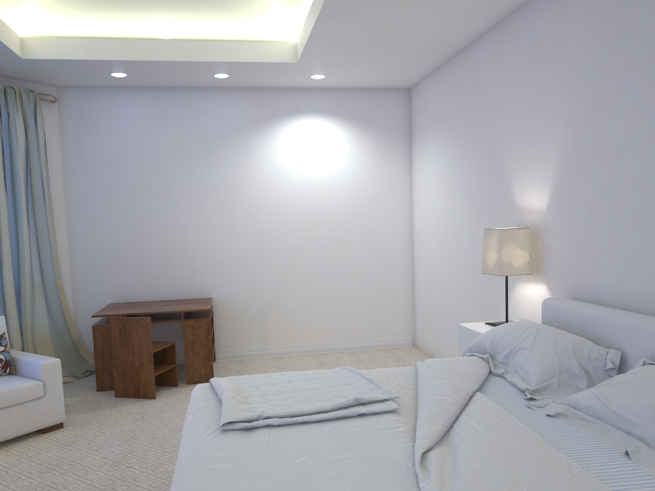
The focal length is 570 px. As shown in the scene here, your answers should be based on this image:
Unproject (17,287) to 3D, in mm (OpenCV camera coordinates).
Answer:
(-2510, 338, 4612)

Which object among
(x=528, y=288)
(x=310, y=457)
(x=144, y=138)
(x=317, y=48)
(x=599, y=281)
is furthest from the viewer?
(x=144, y=138)

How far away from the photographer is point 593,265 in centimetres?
285

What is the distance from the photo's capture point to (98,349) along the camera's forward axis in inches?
173

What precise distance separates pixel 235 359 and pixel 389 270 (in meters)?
1.71

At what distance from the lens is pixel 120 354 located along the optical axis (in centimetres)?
420

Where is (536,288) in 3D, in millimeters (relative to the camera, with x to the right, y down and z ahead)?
(1242, 260, 3391)

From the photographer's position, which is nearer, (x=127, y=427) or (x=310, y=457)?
(x=310, y=457)

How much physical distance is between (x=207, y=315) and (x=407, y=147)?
8.16 feet

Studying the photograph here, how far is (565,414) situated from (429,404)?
0.50 metres

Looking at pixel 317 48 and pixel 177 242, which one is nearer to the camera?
pixel 317 48

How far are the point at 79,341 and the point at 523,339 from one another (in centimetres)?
395

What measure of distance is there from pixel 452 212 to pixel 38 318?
3526 mm

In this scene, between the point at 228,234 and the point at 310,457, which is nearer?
the point at 310,457

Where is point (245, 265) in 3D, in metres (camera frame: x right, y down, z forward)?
(-0.77, 0.19, 5.32)

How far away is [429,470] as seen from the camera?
61.9 inches

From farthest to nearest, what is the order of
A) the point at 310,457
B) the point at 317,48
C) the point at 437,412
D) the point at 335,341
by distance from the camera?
the point at 335,341 > the point at 317,48 > the point at 437,412 > the point at 310,457

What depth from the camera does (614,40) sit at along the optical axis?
2.68 metres

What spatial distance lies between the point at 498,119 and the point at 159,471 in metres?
2.97

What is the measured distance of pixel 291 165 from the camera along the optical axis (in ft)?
17.6

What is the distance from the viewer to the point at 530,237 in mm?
3442

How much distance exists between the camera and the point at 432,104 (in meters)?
4.96

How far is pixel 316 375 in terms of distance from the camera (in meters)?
2.64
